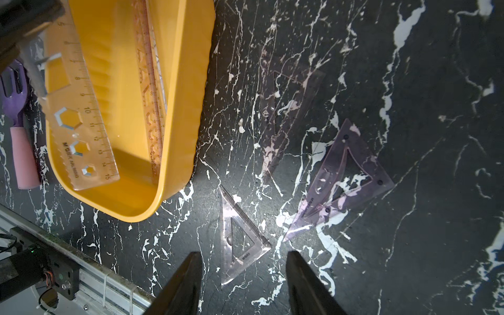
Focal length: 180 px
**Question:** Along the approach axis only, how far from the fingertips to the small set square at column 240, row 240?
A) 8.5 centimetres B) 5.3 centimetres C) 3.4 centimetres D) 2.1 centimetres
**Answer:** A) 8.5 centimetres

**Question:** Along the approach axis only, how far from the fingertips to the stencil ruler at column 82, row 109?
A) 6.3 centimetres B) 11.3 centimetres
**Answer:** B) 11.3 centimetres

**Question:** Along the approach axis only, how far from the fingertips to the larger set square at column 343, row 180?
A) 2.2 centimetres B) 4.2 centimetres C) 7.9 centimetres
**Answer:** C) 7.9 centimetres

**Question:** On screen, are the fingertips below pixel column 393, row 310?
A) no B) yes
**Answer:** A) no

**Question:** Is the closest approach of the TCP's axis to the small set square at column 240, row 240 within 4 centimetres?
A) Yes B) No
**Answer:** B) No

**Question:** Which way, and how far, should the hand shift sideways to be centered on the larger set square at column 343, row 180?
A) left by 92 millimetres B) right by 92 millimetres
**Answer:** B) right by 92 millimetres

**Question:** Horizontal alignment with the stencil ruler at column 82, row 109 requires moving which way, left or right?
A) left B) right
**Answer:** A) left

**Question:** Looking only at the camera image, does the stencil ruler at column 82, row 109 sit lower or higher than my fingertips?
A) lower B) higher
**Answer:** B) higher

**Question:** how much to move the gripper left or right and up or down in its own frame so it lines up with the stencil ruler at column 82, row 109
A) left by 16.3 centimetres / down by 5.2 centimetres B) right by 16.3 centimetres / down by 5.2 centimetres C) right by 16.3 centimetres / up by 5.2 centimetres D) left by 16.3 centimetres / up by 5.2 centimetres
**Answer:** D) left by 16.3 centimetres / up by 5.2 centimetres

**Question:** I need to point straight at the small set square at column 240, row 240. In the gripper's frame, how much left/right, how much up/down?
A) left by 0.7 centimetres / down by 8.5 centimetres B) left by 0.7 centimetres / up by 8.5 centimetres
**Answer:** A) left by 0.7 centimetres / down by 8.5 centimetres

